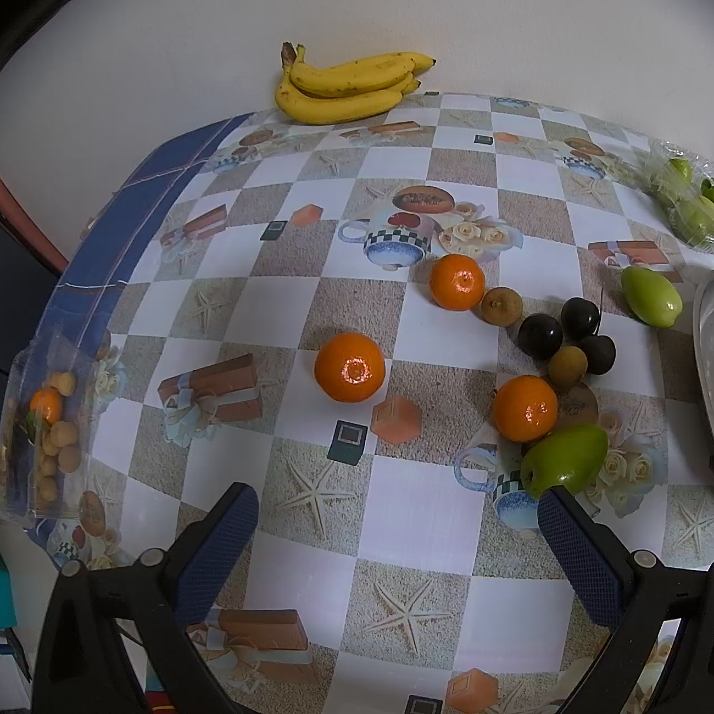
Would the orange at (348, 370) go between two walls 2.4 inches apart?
Yes
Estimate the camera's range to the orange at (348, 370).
Approx. 7.2 inches
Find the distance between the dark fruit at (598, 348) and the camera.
Approx. 7.3 inches
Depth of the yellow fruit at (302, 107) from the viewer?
Approx. 12.4 inches
